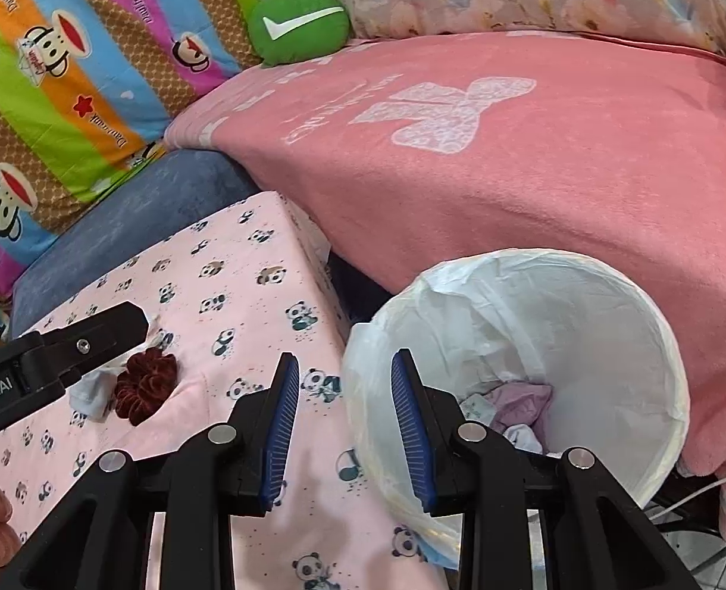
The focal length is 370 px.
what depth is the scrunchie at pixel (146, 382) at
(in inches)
Looks like 11.8 inches.

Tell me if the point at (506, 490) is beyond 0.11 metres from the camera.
No

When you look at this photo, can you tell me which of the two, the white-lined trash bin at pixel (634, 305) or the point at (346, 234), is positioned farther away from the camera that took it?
Looks like the point at (346, 234).

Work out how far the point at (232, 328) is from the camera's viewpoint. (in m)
Maybe 0.356 metres.

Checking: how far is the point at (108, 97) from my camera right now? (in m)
About 0.759 metres.

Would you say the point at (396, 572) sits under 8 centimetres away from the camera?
No

